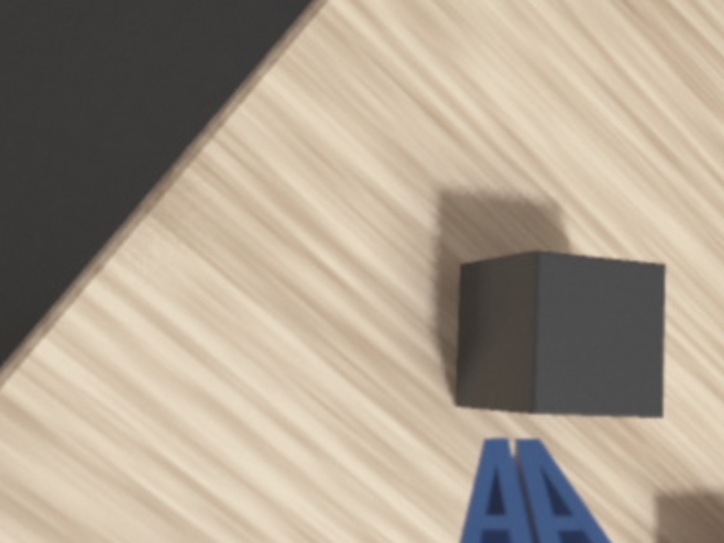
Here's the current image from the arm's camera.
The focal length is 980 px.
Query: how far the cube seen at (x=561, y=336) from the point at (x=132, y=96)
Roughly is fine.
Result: 98cm.
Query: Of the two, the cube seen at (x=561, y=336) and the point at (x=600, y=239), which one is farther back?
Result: The point at (x=600, y=239).
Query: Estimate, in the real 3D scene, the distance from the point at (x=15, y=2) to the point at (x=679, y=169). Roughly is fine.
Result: 97cm.
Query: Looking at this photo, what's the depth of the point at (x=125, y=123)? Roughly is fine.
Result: 114cm.
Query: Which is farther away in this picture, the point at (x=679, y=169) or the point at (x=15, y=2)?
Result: The point at (x=15, y=2).
